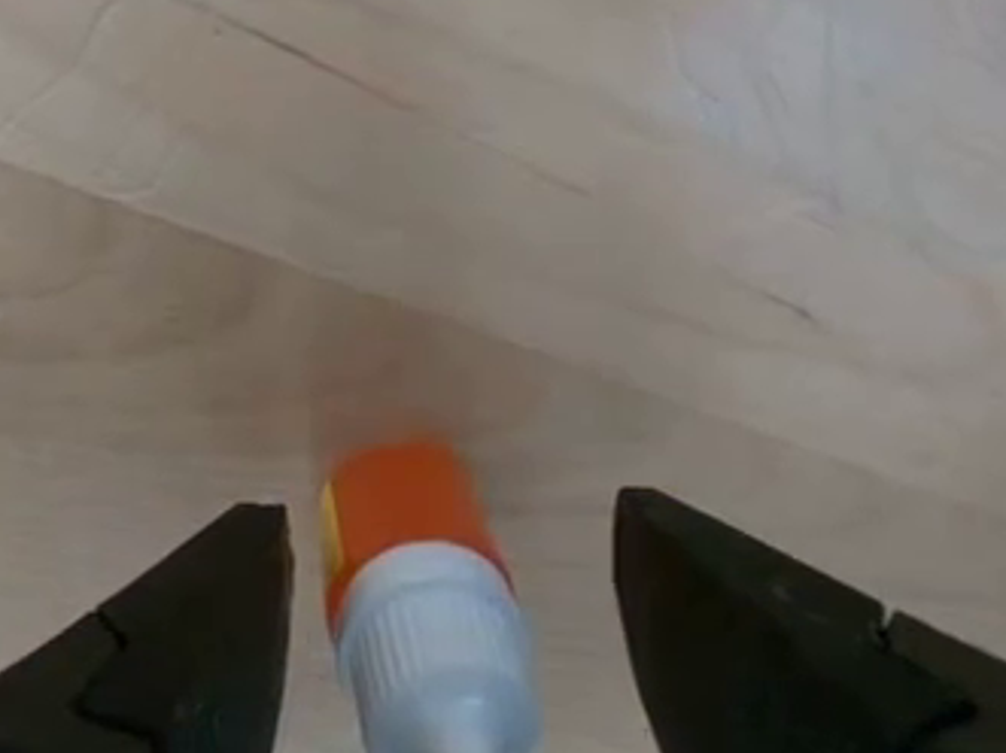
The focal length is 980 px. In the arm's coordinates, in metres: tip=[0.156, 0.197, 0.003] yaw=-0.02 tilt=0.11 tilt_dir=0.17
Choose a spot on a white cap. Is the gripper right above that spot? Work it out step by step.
White cap: at (405, 602)
Spot straight below the gripper: (457, 523)
Offset right in the picture ≈ -0.009 m
Offset up in the picture ≈ 0.003 m
Picture right, in the arm's axes = (cos(yaw), sin(yaw)) = (cos(-0.02), sin(-0.02)) = (1.000, -0.020)
Picture up, in the arm's axes = (-sin(yaw), cos(yaw)) = (0.020, 1.000)
Move = offset right · picture right + offset up · picture up = -0.009 · (1.000, -0.020) + 0.003 · (0.020, 1.000) = (-0.009, 0.003) m
New position = tip + move = (0.156, 0.197) + (-0.009, 0.003) = (0.147, 0.200) m
Length of the move = √((-0.009)² + 0.003²) = 0.009 m
Lined up (within 0.02 m)? 0.009 < 0.02, so yes
